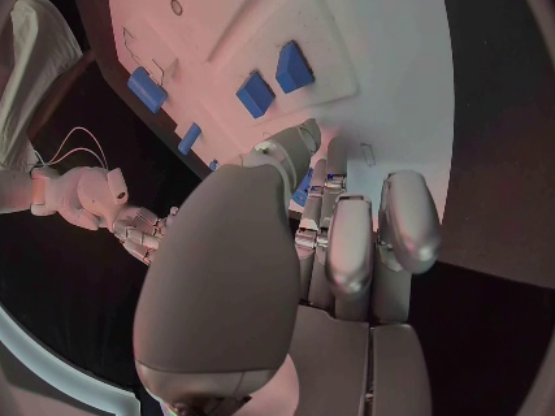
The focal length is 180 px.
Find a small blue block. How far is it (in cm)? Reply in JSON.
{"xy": [291, 73], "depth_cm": 8.0}
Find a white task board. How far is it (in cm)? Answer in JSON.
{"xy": [363, 30], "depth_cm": 5.9}
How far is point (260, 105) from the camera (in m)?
0.112
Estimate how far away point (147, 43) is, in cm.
12.6
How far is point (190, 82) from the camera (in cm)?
16.9
